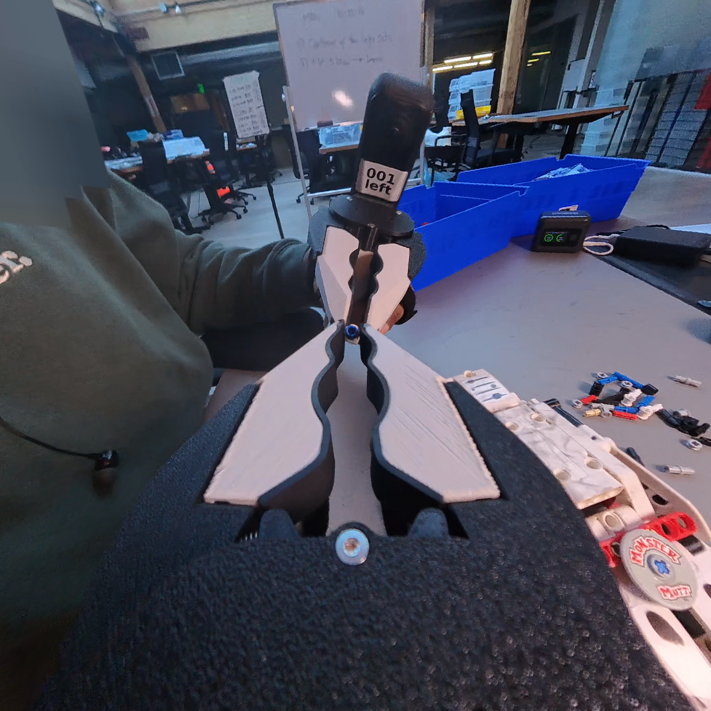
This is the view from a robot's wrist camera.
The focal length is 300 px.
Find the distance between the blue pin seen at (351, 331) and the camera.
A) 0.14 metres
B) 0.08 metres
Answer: A
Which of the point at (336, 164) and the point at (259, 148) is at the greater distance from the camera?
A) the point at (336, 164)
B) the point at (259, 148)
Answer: B
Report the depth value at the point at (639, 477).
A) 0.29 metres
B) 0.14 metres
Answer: B
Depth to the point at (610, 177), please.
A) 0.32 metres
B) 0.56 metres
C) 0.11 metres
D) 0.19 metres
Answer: B
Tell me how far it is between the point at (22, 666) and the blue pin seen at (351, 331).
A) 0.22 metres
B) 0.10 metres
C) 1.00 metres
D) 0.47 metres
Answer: A
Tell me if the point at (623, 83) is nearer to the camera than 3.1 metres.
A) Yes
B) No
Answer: B
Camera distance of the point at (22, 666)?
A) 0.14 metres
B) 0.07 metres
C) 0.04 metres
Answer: A
